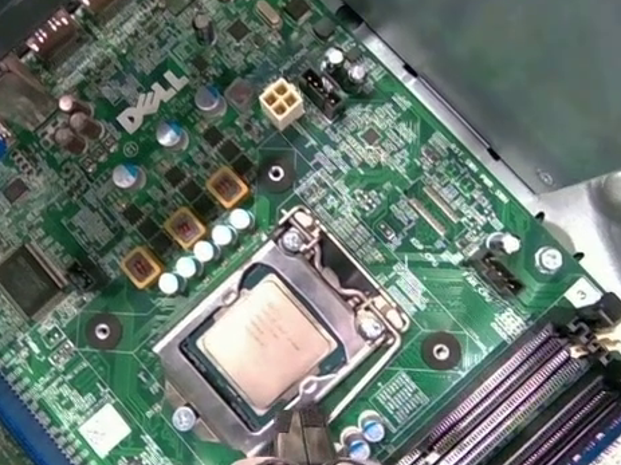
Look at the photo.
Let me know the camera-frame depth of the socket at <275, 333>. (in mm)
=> 160
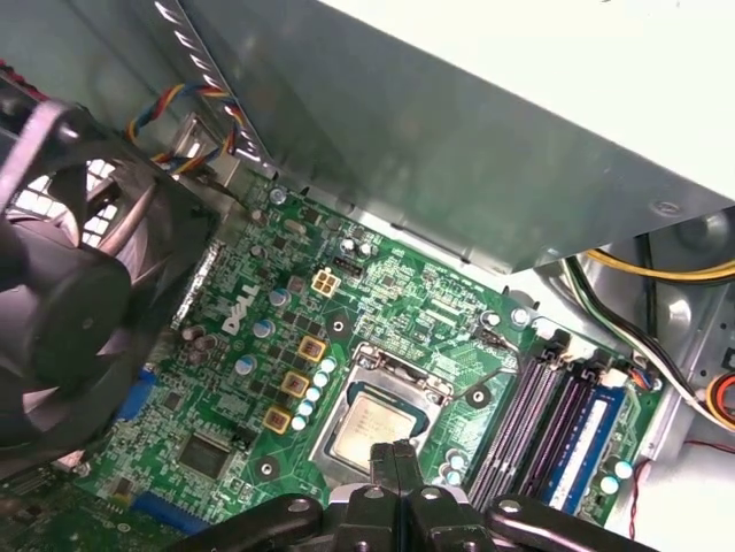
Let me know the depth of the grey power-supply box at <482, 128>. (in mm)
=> 102
